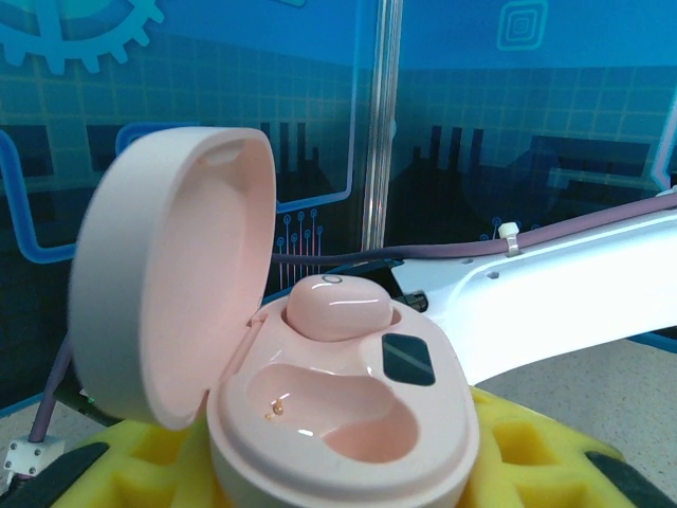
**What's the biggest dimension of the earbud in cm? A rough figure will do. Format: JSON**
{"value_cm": 2}

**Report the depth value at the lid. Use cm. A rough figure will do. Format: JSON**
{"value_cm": 4}

